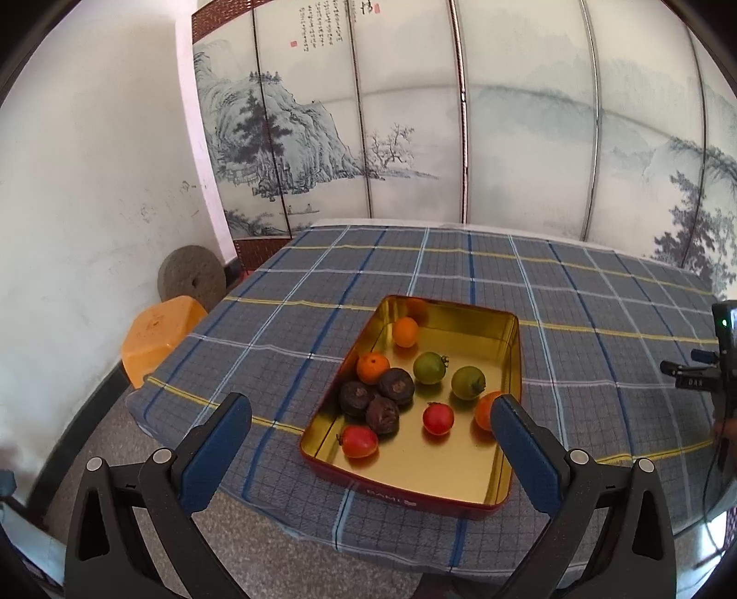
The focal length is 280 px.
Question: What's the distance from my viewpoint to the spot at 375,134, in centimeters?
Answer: 103.9 centimeters

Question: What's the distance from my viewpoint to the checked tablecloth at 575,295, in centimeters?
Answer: 41.0 centimeters

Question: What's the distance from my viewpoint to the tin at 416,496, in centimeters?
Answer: 17.1 centimeters

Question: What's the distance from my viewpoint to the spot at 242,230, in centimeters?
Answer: 162.3 centimeters

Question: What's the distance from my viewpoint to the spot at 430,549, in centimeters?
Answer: 16.7 centimeters

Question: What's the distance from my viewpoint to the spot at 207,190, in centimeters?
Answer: 146.6 centimeters

